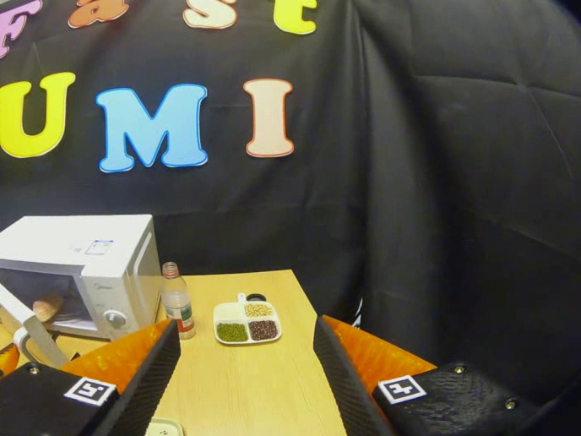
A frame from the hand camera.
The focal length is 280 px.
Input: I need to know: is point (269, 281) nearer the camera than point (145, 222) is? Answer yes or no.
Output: no
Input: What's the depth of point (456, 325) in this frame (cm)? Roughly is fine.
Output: about 60 cm
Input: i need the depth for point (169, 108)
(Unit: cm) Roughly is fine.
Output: about 71 cm
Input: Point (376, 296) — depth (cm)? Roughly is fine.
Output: about 83 cm
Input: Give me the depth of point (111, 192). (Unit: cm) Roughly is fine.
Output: about 71 cm
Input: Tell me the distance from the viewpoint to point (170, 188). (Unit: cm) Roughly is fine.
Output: about 78 cm
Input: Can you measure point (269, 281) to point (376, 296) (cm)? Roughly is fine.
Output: about 36 cm
